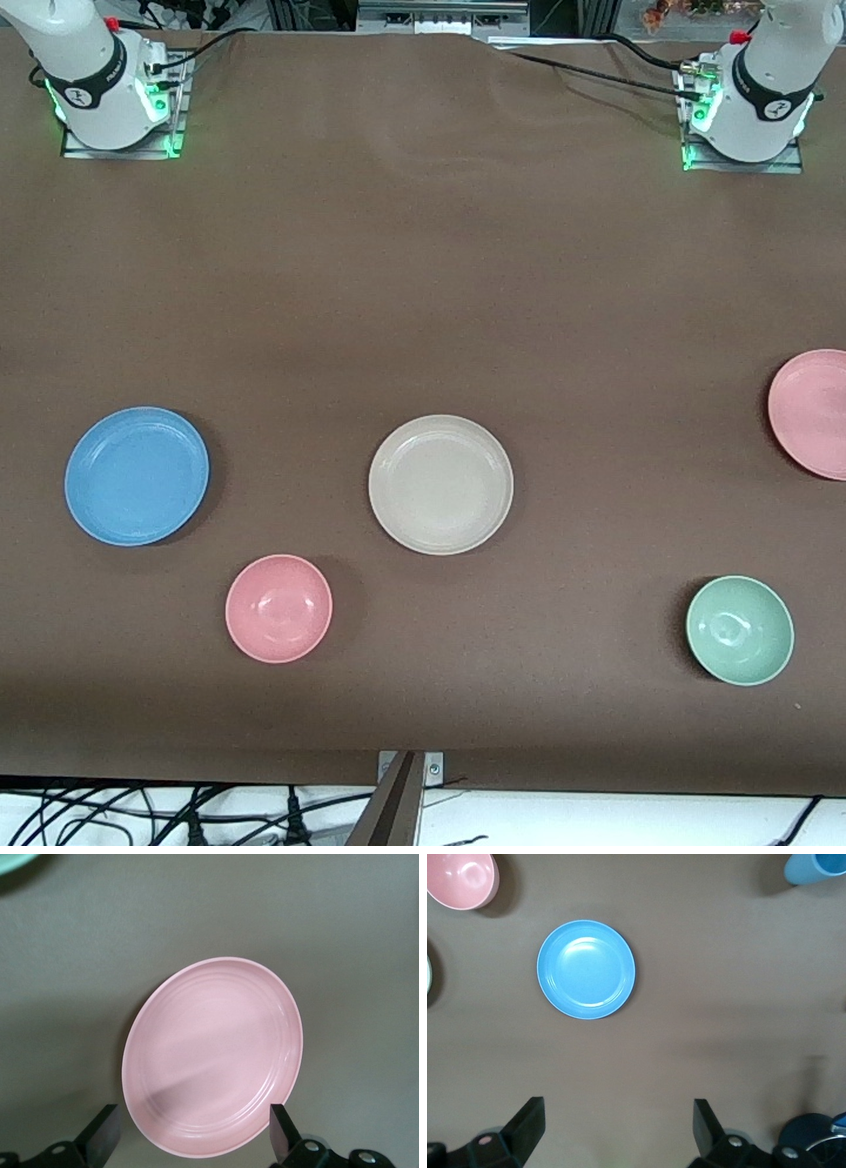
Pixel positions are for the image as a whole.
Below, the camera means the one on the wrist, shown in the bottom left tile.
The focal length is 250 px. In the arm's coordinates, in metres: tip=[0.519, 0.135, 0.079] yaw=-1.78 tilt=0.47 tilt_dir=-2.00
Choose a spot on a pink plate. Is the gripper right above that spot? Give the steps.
Pink plate: at (213, 1057)
Where the gripper would land: (161, 1067)
Gap right in the picture ≈ 0.055 m
Gap up in the picture ≈ -0.001 m
Picture right, in the arm's axes = (cos(yaw), sin(yaw)) = (cos(-1.78), sin(-1.78)) = (-0.208, -0.978)
Picture up, in the arm's axes = (-sin(yaw), cos(yaw)) = (0.978, -0.208)
Move = gap right × picture right + gap up × picture up = 0.055 × (-0.208, -0.978) + (-0.001) × (0.978, -0.208) = (-0.012, -0.054) m
Goal = tip + move = (0.519, 0.135) + (-0.012, -0.054) = (0.507, 0.081) m
Distance to move = √((-0.012)² + (-0.054)²) = 0.055 m
Lined up (within 0.02 m)? 0.055 ≥ 0.02, so no
